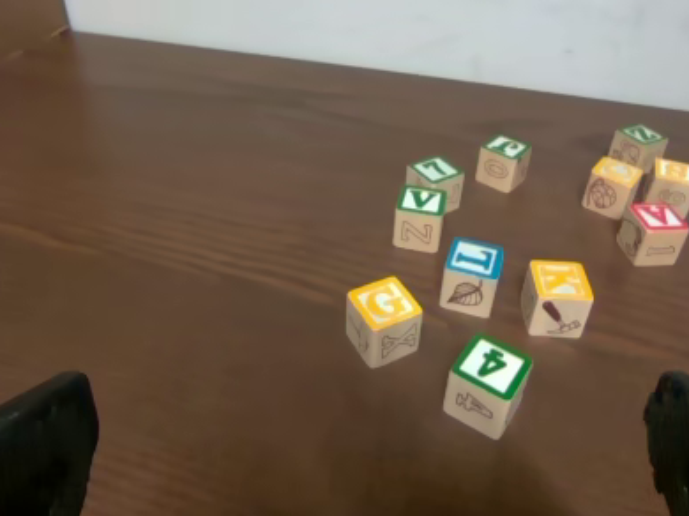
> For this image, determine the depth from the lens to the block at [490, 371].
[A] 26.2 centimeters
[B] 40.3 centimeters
A
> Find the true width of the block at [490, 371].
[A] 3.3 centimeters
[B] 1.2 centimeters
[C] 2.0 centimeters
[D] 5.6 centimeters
A
